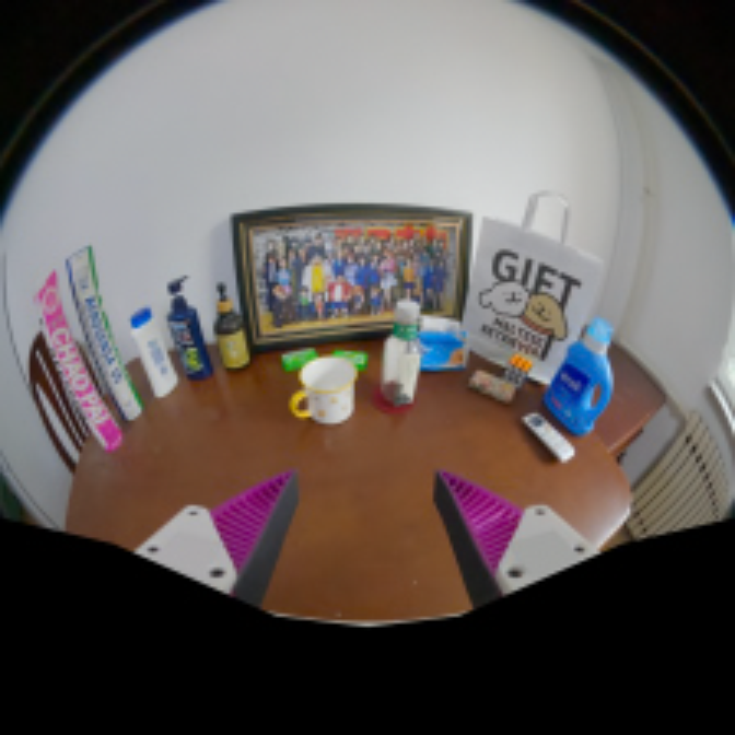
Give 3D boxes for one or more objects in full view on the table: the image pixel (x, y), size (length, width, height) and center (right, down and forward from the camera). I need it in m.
1. white mug: [329, 385], [0.115, 0.091, 0.091], [-0.075, 0.045, 0.510] m

